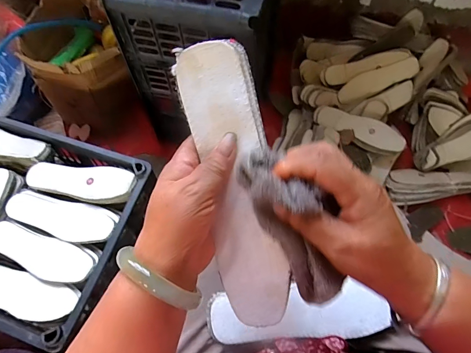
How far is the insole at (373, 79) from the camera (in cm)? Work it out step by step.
Endpoints: (337, 94), (419, 66)
Physical size ≈ 24.5 cm
Apparent size = √((419 − 337)² + (94 − 66)²) = 87 px
Focal length ≈ 340 px
Depth = focal length × physical size ÷ apparent size = 340 × 24.5 ÷ 87 = 95.7 cm
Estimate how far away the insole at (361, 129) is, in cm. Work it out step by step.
Endpoints: (314, 115), (405, 146)
Physical size ≈ 25.9 cm
Apparent size = √((405 − 314)² + (146 − 115)²) = 96 px
Depth = focal length × physical size ÷ apparent size = 340 × 25.9 ÷ 96 = 91.7 cm
